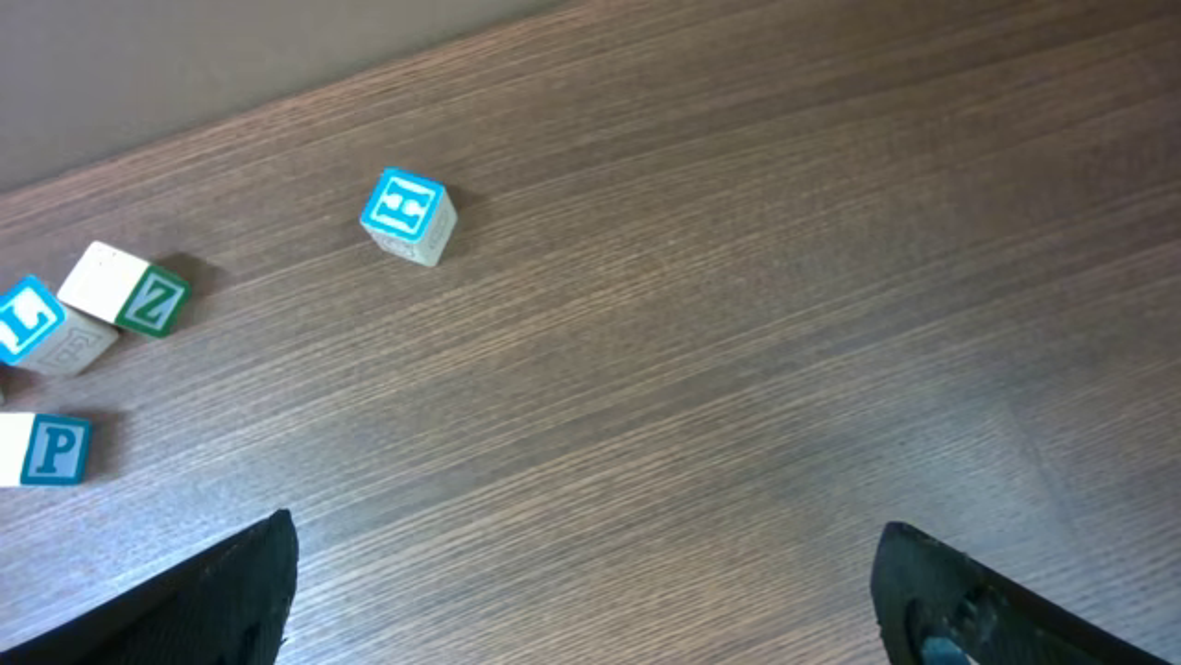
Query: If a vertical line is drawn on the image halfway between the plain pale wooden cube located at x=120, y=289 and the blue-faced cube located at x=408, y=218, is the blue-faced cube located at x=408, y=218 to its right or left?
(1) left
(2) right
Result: (2) right
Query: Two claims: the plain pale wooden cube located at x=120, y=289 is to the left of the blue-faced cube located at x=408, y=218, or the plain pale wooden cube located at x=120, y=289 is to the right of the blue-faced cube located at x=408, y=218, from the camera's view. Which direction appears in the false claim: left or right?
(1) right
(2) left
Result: (1) right
